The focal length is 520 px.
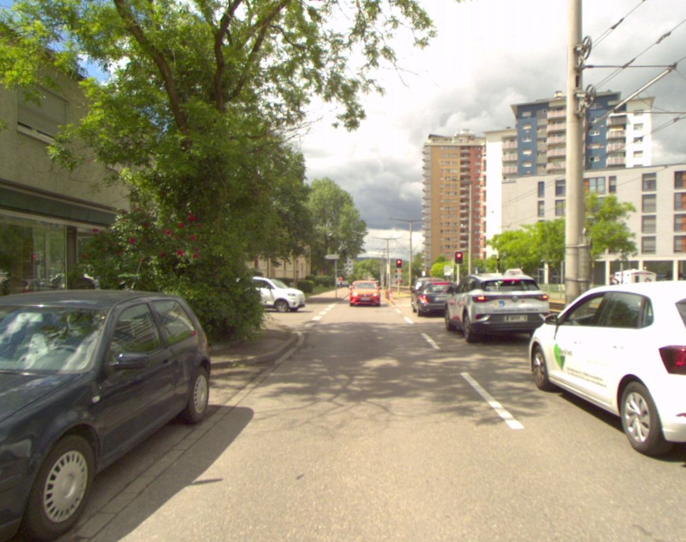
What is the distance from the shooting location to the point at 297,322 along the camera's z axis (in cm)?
1920

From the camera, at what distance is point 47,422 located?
3274 millimetres

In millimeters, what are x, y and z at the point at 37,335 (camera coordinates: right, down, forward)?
(-2767, 596, 4884)

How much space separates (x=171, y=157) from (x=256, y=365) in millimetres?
3994

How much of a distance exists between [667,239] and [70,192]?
72.5m

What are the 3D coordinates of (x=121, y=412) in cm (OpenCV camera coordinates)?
(-166, 107, 400)

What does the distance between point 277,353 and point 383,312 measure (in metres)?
14.6

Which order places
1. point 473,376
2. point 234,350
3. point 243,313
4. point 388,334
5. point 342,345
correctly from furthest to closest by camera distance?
point 388,334, point 342,345, point 234,350, point 243,313, point 473,376

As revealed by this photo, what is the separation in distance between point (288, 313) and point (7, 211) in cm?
1320

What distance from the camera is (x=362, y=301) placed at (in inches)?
1112

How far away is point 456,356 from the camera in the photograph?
10.9 meters

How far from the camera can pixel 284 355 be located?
1123 centimetres

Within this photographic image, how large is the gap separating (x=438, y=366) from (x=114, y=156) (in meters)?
7.29

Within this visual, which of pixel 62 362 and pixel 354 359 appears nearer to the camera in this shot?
pixel 62 362

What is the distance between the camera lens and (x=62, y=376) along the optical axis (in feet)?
12.8

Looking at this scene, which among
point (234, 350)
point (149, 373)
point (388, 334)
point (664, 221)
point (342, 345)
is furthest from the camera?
point (664, 221)

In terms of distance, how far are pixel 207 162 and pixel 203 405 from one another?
4798 millimetres

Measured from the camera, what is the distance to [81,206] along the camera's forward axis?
1441 centimetres

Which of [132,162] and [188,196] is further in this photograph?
[188,196]

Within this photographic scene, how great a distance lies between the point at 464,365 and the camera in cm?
977

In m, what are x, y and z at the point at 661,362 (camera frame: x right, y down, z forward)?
(2.55, 0.73, 4.02)

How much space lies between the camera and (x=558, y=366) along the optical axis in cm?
599

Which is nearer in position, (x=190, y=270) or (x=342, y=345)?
(x=190, y=270)
